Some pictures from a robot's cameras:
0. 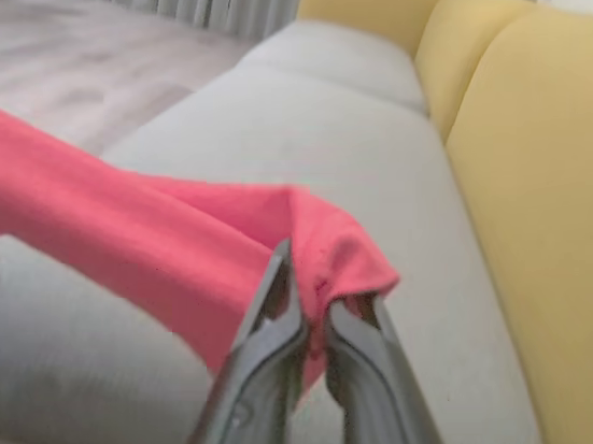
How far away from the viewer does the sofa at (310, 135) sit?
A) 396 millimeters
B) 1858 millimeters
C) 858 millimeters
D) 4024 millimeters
C
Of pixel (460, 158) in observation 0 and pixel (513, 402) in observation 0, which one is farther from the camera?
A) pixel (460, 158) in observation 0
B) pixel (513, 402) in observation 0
A
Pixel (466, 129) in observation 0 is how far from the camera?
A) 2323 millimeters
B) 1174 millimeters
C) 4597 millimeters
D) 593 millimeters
B
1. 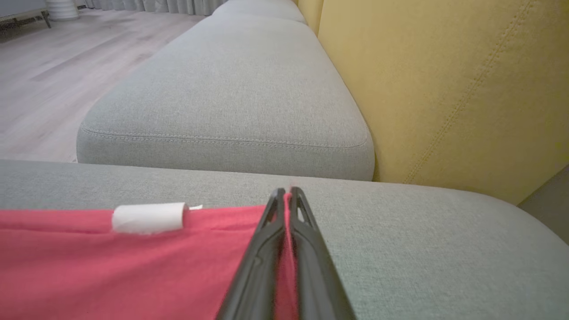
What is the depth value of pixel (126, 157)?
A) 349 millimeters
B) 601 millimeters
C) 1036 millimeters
A
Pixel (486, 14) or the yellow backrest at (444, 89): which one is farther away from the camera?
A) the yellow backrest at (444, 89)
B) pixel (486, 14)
A
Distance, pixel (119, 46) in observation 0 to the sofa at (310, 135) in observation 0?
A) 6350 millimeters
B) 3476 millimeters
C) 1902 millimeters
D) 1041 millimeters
C
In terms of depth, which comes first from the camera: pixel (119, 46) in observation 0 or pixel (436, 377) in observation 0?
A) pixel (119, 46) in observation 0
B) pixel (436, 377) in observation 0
B
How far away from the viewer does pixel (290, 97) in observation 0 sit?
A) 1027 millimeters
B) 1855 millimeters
A
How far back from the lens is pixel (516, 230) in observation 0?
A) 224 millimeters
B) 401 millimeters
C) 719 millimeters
C
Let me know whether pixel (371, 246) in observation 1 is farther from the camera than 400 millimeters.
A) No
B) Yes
A
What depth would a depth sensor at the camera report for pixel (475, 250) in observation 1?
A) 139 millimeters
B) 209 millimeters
B
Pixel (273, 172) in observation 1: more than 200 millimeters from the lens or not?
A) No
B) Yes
B
